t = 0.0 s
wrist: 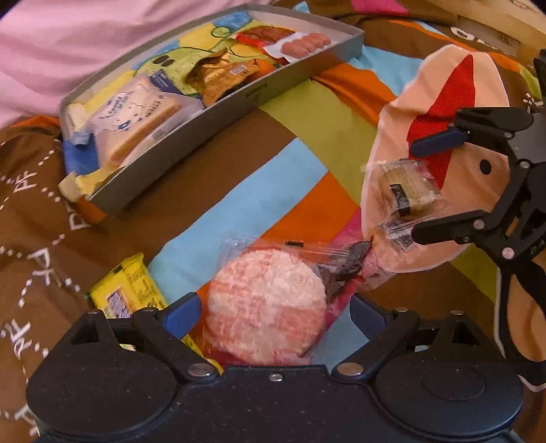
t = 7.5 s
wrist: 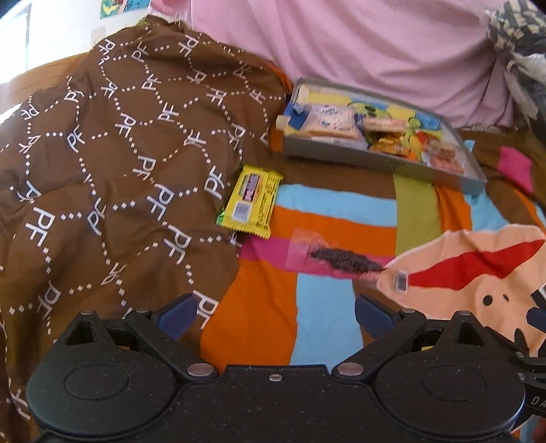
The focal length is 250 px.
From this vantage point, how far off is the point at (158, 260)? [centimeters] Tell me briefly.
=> About 21.4 centimetres from the camera.
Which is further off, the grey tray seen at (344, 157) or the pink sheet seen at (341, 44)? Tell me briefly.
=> Looks like the pink sheet.
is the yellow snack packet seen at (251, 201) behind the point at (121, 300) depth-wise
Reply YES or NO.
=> YES
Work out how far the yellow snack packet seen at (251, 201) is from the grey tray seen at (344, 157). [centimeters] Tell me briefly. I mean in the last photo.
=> Roughly 15.5 centimetres in a straight line.
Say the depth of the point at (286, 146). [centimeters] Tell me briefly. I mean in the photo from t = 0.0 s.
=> I'd say 20.7 centimetres.
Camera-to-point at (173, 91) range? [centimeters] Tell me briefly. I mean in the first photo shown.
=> Around 22.3 centimetres.
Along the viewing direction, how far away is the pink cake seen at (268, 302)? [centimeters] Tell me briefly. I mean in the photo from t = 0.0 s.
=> About 14.4 centimetres.
